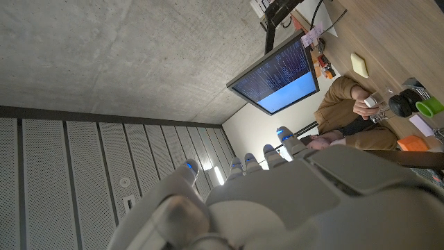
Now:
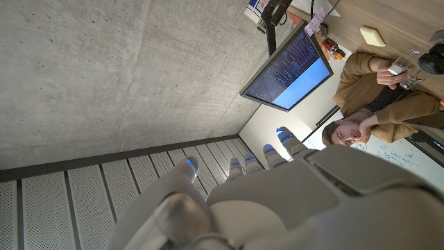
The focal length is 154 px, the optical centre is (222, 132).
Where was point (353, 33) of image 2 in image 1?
[344, 57]
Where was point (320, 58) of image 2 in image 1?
[310, 72]
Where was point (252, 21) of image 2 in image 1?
[256, 15]
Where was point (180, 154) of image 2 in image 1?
[158, 131]
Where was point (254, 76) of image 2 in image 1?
[244, 71]
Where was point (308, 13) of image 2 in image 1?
[309, 23]
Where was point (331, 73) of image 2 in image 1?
[318, 90]
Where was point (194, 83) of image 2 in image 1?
[185, 62]
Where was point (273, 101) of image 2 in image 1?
[258, 101]
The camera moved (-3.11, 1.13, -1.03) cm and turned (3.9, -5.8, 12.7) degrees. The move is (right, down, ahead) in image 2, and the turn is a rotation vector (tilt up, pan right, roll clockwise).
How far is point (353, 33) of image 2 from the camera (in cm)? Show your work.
In image 1: (344, 57)
Lens distortion: small, but non-square pixels can throw off triangulation
Estimated depth: about 76.8 cm
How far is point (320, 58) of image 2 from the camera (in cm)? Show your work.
In image 1: (310, 72)
Lens distortion: small, but non-square pixels can throw off triangulation
Estimated depth: about 81.4 cm
